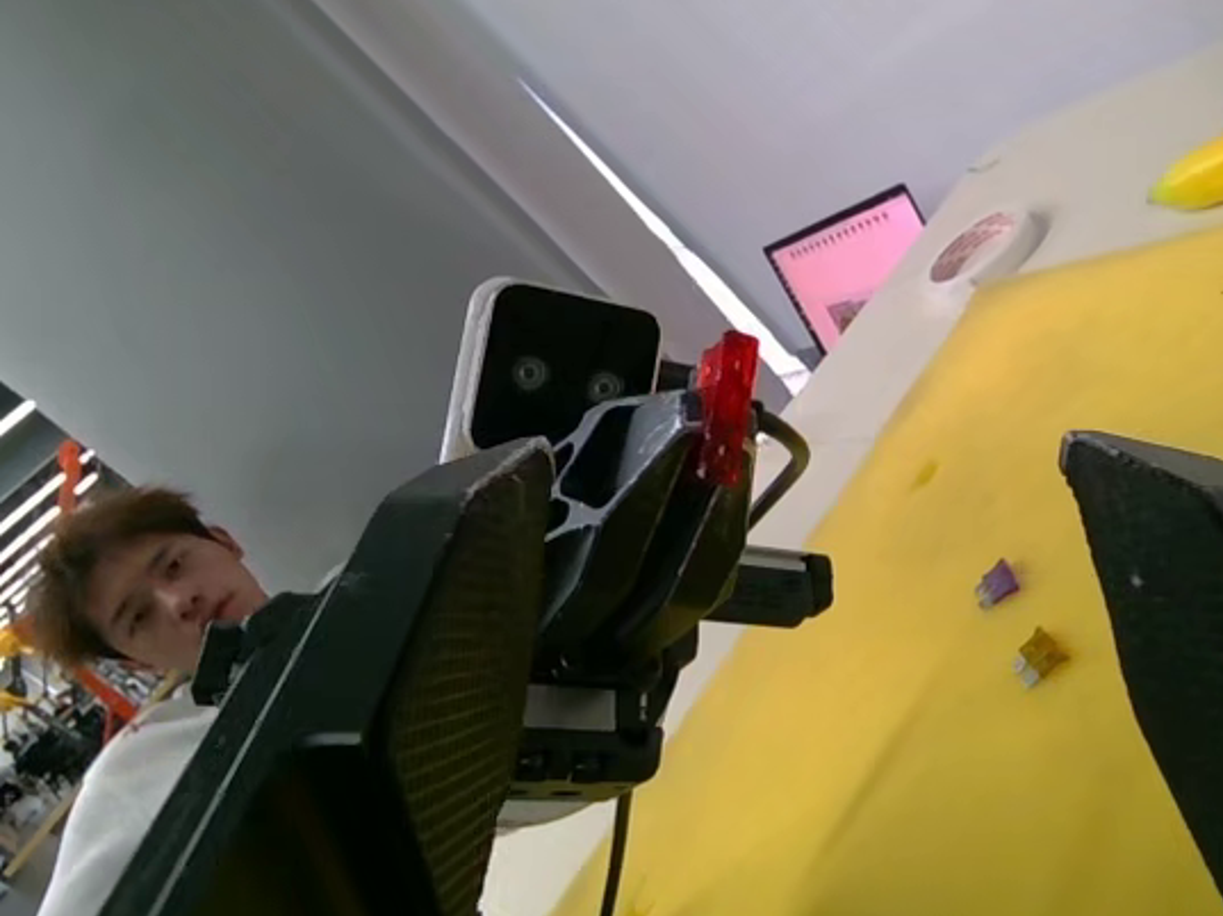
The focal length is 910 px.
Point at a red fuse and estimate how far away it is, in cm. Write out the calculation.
Position in the image: (729, 402)
Endpoints: (717, 481), (730, 332)
Span in pixels = √((730 - 717)² + (481 - 332)²) = 150 px
Actual span ≈ 2.1 cm
Distance from the camera = focal length · actual span / span in pixels = 910 · 2.1 / 150 = 12.7 cm
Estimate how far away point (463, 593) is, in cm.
7.2
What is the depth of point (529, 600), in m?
0.095
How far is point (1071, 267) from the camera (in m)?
0.568
